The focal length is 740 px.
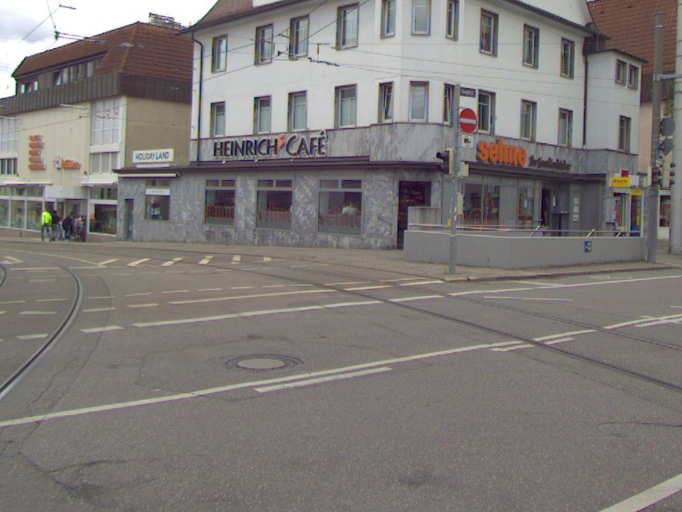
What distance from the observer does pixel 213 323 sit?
29.0 ft

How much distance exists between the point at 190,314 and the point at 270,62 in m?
23.3

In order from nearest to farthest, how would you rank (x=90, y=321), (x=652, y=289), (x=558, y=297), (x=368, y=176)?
1. (x=90, y=321)
2. (x=558, y=297)
3. (x=652, y=289)
4. (x=368, y=176)

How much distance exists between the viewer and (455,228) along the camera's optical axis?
19964mm

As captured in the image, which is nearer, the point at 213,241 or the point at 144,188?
the point at 213,241

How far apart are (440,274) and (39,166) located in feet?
132

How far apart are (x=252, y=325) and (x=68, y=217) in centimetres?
3943

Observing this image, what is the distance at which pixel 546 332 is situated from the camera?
338 inches

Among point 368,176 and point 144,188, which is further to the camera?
point 144,188

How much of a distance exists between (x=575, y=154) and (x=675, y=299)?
75.9 feet

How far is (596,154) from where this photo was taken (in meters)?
33.4

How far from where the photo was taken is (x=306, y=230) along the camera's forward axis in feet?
96.5

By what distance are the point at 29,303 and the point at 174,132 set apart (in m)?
34.2

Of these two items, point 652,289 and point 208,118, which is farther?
point 208,118

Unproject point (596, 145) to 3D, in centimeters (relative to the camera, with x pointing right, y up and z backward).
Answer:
(1144, 480, -3331)

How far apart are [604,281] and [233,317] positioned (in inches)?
330

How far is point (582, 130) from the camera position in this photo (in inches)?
1328

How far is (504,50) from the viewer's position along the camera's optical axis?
2929 cm

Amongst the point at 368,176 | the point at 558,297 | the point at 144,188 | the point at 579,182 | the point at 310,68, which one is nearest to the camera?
the point at 558,297

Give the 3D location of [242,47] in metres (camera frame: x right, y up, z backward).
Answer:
(-4.41, 8.90, -32.43)

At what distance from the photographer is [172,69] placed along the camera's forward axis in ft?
141

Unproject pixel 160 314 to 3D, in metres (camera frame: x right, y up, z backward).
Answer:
(-2.27, -0.70, -9.37)

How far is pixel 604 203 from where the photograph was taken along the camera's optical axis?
33186mm
